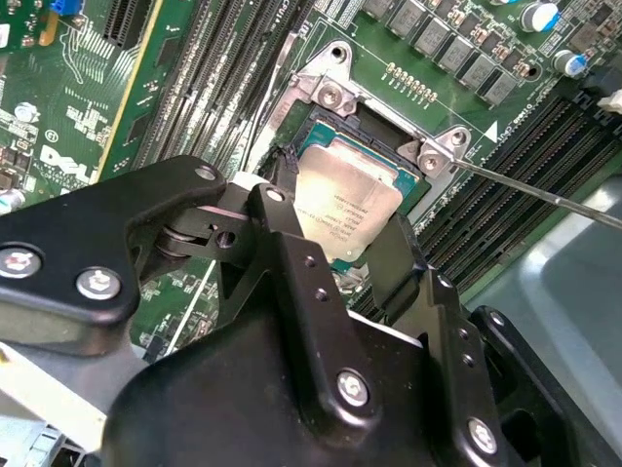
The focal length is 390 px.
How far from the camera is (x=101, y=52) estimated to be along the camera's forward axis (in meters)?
0.138

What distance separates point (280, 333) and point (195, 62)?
10.7 cm

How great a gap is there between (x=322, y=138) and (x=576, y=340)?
0.392 ft

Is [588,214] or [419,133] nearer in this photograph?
[588,214]

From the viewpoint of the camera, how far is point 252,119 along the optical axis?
14.8 cm

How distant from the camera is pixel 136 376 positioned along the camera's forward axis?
0.061m

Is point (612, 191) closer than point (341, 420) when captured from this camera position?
No

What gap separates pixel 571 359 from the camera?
0.138m

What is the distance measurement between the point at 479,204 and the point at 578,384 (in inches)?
2.94

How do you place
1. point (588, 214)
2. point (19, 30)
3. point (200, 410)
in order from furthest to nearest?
point (19, 30), point (588, 214), point (200, 410)

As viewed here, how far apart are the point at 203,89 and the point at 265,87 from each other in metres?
0.023

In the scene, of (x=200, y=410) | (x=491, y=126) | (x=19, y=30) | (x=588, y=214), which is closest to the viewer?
(x=200, y=410)

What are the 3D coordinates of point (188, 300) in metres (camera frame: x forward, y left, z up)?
(0.202, 0.064, -0.035)

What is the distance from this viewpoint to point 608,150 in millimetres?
146

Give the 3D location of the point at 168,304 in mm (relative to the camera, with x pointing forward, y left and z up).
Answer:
(204, 76, -38)

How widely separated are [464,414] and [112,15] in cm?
15.0

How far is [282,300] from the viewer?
0.264ft

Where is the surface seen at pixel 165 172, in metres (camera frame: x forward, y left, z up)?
(0.100, 0.038, 0.016)

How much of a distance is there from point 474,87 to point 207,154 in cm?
10.3

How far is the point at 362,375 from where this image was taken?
2.63 inches

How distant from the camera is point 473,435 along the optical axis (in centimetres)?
6.8

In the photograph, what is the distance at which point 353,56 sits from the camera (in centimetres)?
13.6

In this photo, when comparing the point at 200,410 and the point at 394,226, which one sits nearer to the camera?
the point at 200,410
